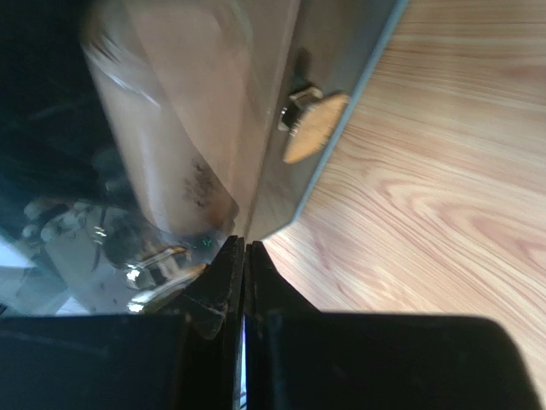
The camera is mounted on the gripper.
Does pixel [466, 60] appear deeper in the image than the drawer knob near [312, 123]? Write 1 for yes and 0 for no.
0
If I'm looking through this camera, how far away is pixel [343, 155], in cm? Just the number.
23.5
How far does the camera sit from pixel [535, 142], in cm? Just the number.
13.8
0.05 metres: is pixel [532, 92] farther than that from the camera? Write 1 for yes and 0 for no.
1
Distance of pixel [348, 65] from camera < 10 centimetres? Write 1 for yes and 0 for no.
0
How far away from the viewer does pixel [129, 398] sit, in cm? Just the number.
3.0
